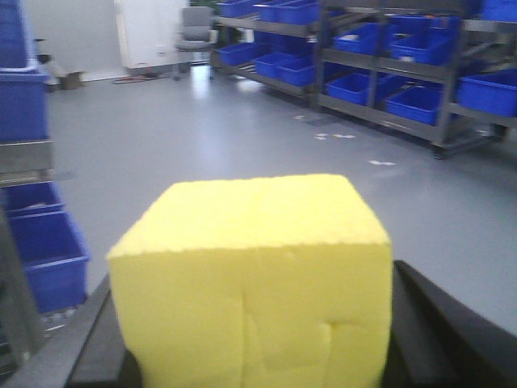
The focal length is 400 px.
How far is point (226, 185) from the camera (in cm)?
10.1
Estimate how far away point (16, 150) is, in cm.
90.0
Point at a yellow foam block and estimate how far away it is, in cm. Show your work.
Pixel: (251, 276)
Opposite edges: (110, 280), (392, 280)
Span in the image = 392 − 110 = 282 px
True span ≈ 5.3 cm
Depth = focal length × true span ÷ span in the image = 400 × 5.3 ÷ 282 = 7.5 cm
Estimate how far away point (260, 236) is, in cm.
7.6
